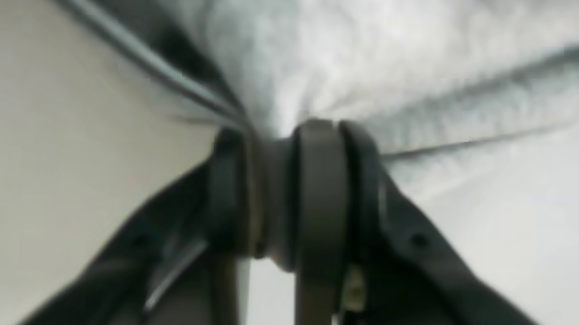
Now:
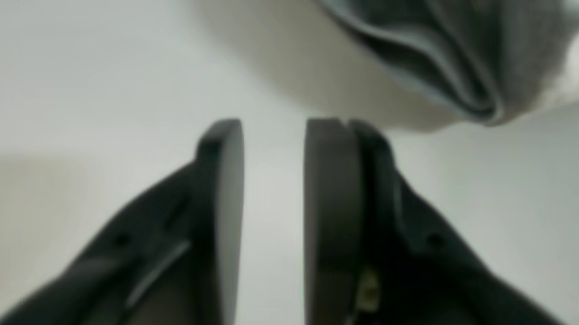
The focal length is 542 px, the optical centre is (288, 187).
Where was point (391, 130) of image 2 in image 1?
hidden
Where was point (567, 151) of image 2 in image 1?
hidden
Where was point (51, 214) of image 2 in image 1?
out of view
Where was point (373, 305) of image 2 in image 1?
on the gripper
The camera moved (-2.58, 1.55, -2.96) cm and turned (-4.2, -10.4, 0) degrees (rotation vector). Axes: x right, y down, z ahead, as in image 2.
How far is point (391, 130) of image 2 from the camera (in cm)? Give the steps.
Match in image 1: hidden, so can't triangulate
Depth ≈ 16.5 cm
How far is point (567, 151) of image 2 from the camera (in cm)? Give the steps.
Match in image 1: hidden, so can't triangulate
Depth ≈ 17.8 cm
